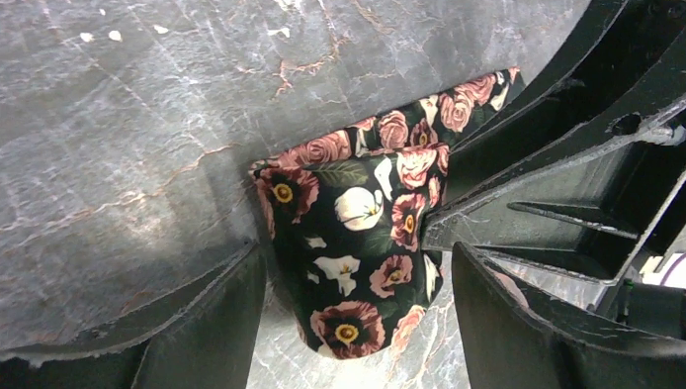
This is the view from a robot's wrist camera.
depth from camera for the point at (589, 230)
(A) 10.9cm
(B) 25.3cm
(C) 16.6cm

(C)

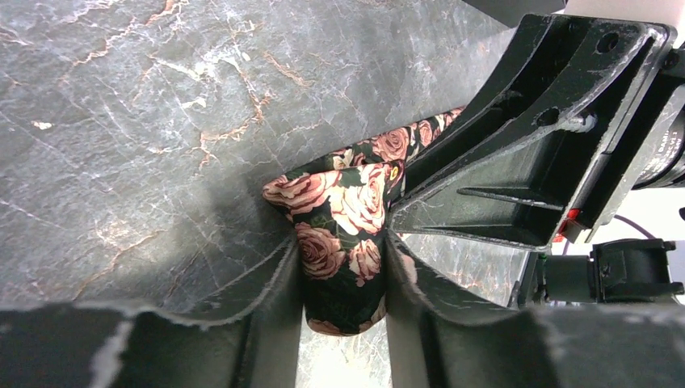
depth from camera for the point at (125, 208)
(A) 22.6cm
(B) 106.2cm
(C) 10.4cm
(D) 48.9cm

(C)

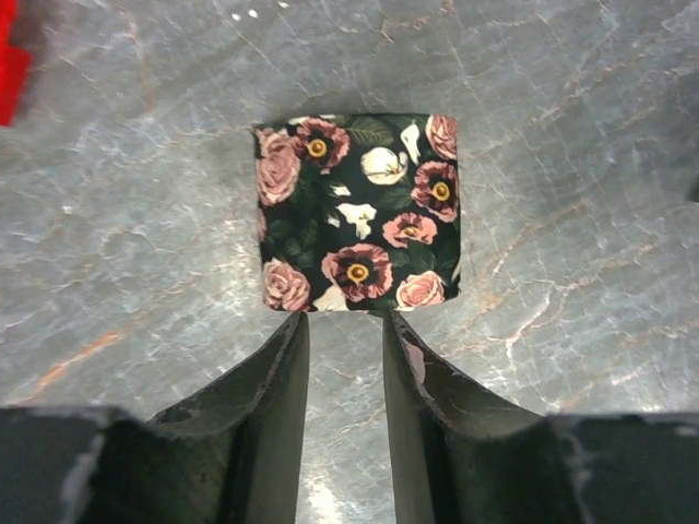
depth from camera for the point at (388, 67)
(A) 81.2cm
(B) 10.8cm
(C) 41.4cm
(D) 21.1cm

(D)

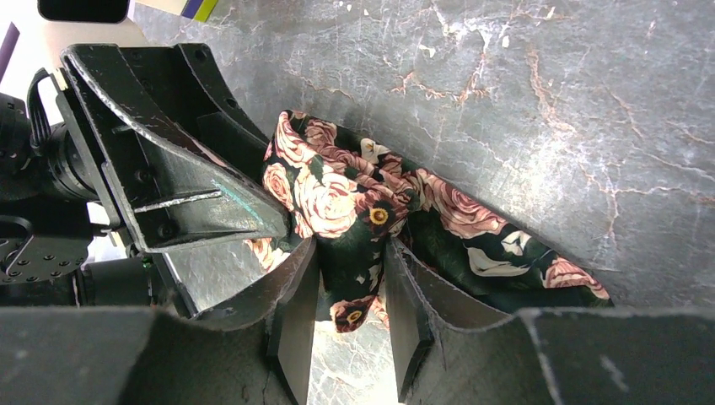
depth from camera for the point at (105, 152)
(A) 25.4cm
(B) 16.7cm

(B)

